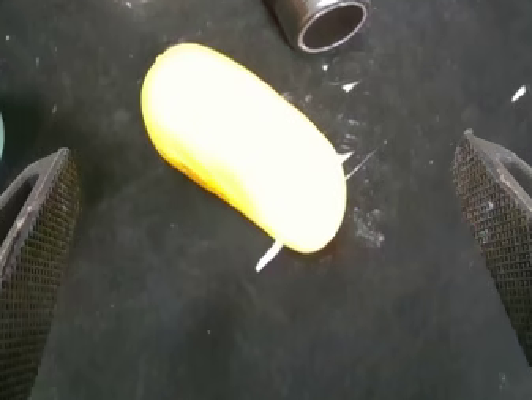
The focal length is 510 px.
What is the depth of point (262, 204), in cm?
23.8
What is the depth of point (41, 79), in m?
0.26
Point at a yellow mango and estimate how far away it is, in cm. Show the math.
Position in the image: (231, 133)
Endpoints: (149, 73), (344, 214)
Apparent span = sqrt((344 - 149)**2 + (214 - 73)**2) = 241 px
Real span ~ 11.5 cm
Depth = focal length * real span / apparent span = 510 * 11.5 / 241 = 24.3 cm
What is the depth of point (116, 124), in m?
0.27
